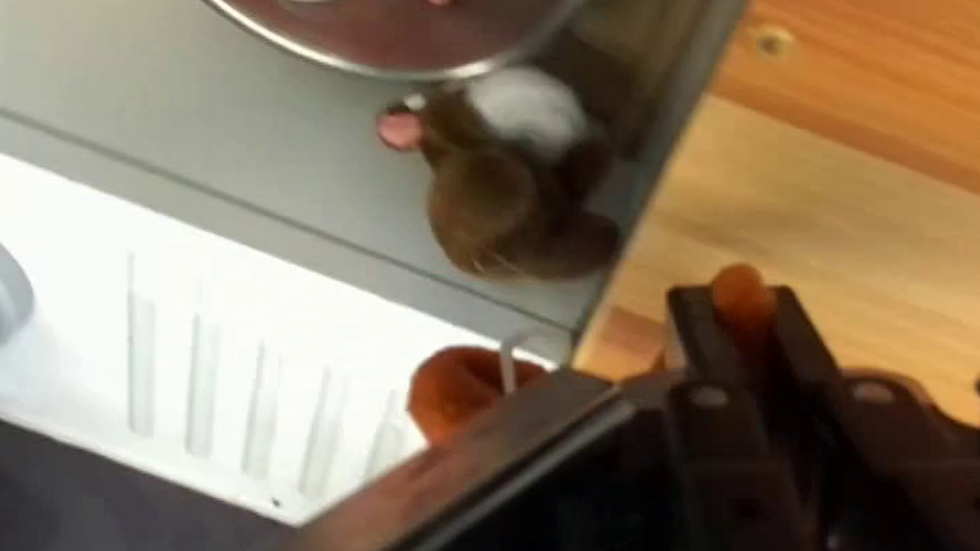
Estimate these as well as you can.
Q1. open gripper how much for the brown plush toy at x=506, y=137?
(A) 2.4 centimeters (B) 4.6 centimeters (C) 8.6 centimeters (D) 1.3 centimeters
A1. B

